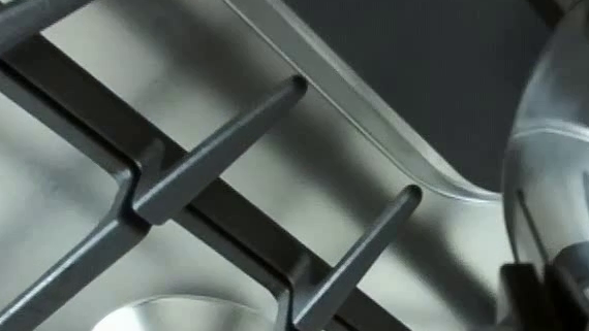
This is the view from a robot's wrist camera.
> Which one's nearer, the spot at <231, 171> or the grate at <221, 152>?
the grate at <221, 152>
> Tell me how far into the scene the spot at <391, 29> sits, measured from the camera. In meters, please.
about 0.265 m
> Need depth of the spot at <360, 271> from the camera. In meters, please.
about 0.275 m
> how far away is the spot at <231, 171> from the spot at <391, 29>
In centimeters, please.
about 14.4 cm
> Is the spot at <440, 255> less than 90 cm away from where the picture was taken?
yes
